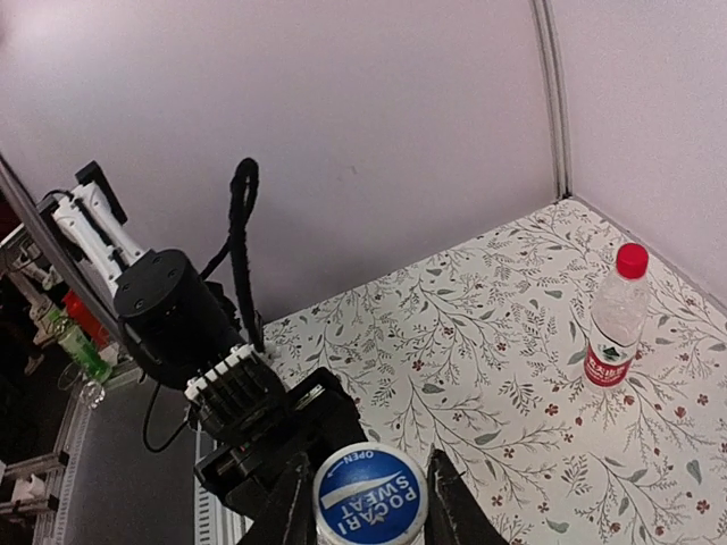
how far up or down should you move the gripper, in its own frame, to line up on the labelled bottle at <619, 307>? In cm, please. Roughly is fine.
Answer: Down: 8 cm.
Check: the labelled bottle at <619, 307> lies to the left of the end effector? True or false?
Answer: False.
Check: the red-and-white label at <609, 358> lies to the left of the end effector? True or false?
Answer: False.
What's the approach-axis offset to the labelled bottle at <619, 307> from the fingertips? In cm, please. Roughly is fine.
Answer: Around 21 cm.
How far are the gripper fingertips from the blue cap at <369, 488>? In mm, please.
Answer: Around 24 mm.
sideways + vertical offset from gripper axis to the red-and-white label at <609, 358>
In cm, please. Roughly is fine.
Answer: Right: 26 cm; down: 15 cm.
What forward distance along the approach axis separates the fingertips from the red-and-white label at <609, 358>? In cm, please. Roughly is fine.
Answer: Around 22 cm.
